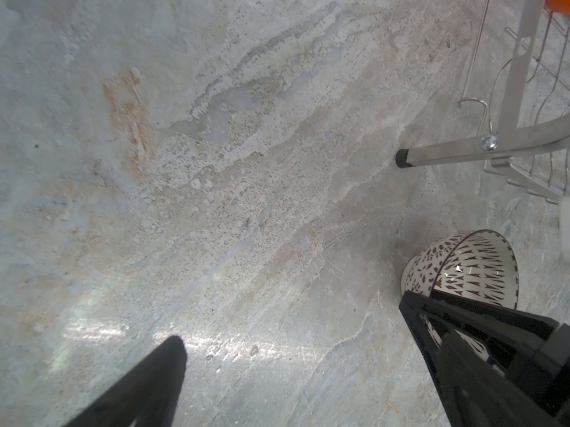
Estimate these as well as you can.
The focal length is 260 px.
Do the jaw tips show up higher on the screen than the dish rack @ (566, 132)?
No
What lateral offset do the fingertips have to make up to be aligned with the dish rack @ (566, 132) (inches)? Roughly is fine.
Right: 5 inches
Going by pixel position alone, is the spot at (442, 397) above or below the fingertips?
Below
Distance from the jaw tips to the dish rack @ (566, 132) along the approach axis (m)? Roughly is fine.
0.07 metres
